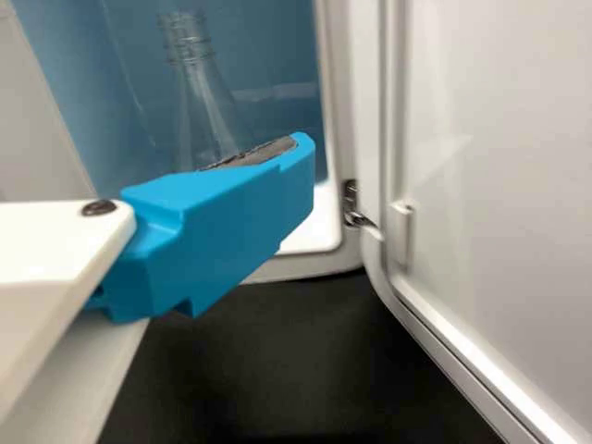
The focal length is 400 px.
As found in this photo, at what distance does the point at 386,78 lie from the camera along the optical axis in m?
0.173

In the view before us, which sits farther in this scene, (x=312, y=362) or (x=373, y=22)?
(x=312, y=362)

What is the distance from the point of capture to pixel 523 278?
0.476ft

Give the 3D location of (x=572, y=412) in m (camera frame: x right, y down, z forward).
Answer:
(0.098, 0.067, 0.142)

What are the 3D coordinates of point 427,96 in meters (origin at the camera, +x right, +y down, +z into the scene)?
(0.054, -0.050, 0.161)

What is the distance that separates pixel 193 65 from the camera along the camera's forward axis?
40.5cm

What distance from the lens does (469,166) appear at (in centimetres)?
15.2

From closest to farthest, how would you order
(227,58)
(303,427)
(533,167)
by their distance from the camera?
(533,167) → (303,427) → (227,58)

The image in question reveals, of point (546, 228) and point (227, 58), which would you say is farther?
point (227, 58)

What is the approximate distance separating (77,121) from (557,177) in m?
0.335

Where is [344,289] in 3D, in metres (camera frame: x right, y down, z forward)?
(0.035, 0.045, 0.273)

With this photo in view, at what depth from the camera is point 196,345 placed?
0.254m

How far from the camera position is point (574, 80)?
10.7 centimetres

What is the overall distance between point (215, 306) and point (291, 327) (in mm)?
60

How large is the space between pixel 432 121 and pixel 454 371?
12.0cm

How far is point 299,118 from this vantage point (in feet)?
1.415

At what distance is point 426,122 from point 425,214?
43 mm

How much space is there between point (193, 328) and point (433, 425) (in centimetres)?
15.3

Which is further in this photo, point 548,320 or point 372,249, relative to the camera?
point 372,249

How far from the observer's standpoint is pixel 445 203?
171 millimetres

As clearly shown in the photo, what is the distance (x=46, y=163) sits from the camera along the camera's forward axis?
29.6 cm

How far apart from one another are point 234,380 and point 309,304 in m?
0.067

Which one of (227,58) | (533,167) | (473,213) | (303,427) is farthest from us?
(227,58)
